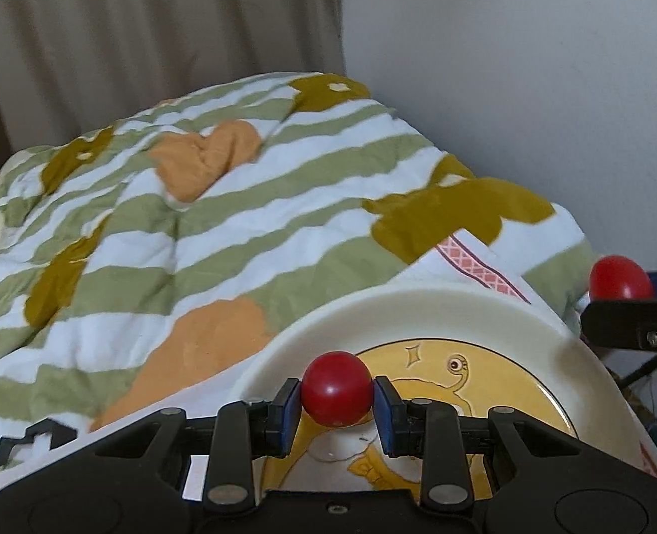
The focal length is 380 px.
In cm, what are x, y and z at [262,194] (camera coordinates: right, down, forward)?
(-10.7, -11.9, 60.1)

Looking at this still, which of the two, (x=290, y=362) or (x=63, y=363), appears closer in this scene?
(x=290, y=362)

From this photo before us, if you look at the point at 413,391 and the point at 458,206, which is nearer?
the point at 413,391

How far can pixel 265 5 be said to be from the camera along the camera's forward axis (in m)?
0.961

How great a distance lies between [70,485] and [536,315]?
20.0 centimetres

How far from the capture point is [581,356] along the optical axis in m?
0.155

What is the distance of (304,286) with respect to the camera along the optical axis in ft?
1.331

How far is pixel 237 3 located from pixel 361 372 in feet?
3.936

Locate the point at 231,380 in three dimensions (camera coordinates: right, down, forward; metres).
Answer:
(-0.060, 0.069, 0.218)

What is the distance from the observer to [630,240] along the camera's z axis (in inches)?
19.08

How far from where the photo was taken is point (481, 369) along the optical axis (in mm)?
179

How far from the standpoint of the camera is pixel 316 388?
13.7 centimetres

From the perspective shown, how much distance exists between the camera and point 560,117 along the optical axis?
526mm

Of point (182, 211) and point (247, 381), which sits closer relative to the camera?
point (247, 381)

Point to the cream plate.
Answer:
[438,304]

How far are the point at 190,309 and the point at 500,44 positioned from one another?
0.691 meters

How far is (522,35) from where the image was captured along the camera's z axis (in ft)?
1.653

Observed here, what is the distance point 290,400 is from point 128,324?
0.368 m

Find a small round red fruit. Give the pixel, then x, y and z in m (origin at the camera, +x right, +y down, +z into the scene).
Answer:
[336,388], at (0.003, 0.045, 0.136)
